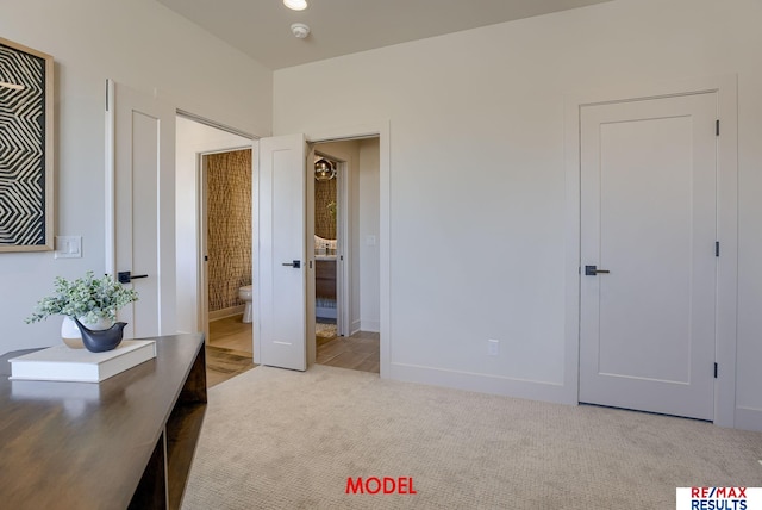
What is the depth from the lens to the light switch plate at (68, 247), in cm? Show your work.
Edge pixels: (55, 247), (82, 247)
Actual span across the line of sight ≈ 14.4 cm
Apparent span = 82 - 55 = 27 px
Focal length ≈ 380 px
Distance = focal length × actual span / apparent span = 380 × 14.4 / 27 = 202.7 cm
